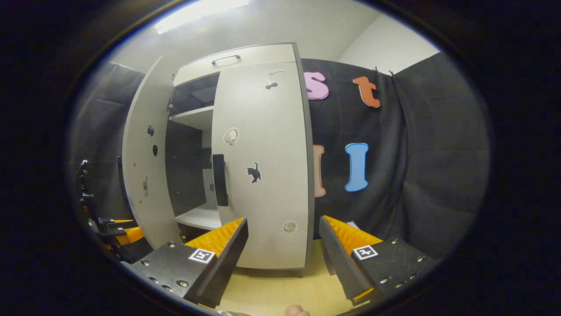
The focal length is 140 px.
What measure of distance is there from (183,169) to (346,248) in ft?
2.36

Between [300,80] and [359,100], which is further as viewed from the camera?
[359,100]

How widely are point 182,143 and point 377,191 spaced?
1142mm

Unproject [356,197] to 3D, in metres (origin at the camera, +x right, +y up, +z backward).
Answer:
(0.472, -0.260, -0.768)

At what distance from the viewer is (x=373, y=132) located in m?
0.72

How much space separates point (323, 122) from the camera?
751 millimetres

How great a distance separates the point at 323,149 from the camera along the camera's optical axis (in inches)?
29.99

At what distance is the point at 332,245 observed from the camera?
9.6 cm

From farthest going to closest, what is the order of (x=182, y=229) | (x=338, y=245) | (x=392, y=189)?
(x=392, y=189), (x=182, y=229), (x=338, y=245)

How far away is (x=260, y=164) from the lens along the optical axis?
390 millimetres

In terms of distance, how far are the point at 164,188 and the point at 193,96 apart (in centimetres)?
54.8

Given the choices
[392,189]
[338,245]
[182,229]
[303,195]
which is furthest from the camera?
[392,189]

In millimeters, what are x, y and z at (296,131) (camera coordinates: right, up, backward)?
(42, 92, -384)

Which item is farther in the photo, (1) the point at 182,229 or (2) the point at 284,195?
(1) the point at 182,229

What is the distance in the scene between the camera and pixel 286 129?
386mm

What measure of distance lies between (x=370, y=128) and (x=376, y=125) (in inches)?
2.23

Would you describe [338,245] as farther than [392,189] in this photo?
No

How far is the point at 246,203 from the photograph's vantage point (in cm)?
39.4

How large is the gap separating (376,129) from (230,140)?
82.0cm

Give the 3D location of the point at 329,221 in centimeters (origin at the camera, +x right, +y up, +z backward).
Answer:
(5.2, -7.3, -13.2)

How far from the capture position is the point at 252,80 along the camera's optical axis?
395 millimetres

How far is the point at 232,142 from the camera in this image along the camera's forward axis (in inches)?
15.52

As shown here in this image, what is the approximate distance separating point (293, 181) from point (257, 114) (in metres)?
0.24
